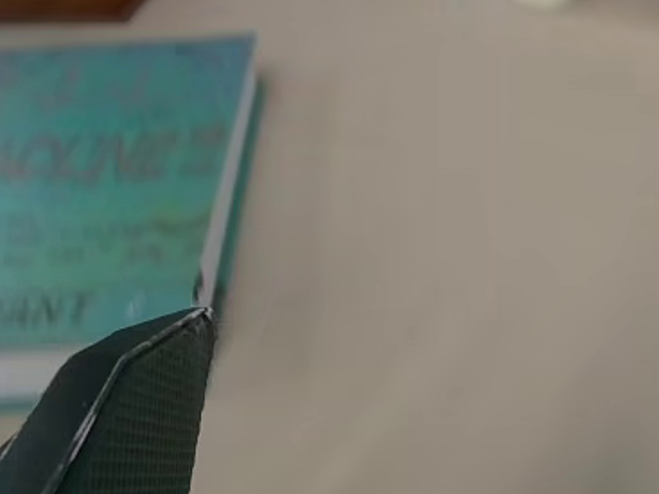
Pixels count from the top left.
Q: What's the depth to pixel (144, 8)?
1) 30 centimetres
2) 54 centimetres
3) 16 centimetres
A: 2
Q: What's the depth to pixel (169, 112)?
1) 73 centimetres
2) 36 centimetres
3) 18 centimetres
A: 2
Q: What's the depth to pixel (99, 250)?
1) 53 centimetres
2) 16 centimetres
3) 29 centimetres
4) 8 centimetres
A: 3
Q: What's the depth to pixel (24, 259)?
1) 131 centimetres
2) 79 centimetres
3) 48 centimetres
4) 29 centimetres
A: 4
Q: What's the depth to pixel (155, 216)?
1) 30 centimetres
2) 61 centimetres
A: 1
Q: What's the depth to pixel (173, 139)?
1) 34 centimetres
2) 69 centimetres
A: 1
